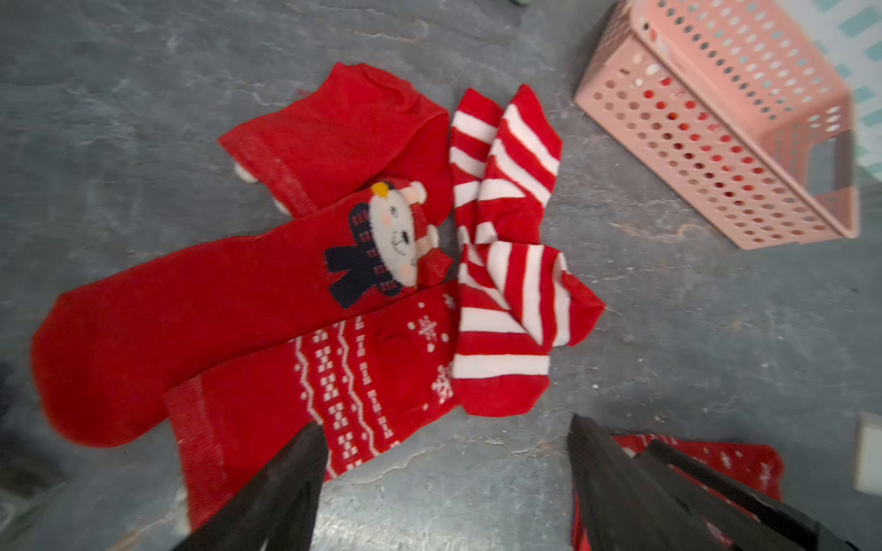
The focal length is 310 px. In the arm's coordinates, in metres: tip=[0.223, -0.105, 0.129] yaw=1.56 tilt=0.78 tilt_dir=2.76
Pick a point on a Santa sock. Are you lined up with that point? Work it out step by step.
Santa sock: at (359, 377)
Going straight down, the gripper lands at: (386, 394)
Gap right in the image ≈ -0.017 m
Gap up in the image ≈ 0.010 m
Image right, in the arm's axes = (cos(yaw), sin(yaw)) = (cos(1.56), sin(1.56)) = (0.011, 1.000)
Image up, in the arm's axes = (-sin(yaw), cos(yaw)) = (-1.000, 0.011)
Move = gap right · image right + gap up · image up = -0.017 · (0.011, 1.000) + 0.010 · (-1.000, 0.011) = (-0.010, -0.017) m
Target = tip + move = (0.223, -0.105) + (-0.010, -0.017) = (0.213, -0.122) m
Distance to move = √((-0.010)² + (-0.017)²) = 0.01972 m
Lined up (within 0.02 m)? 0.01972 < 0.02, so yes
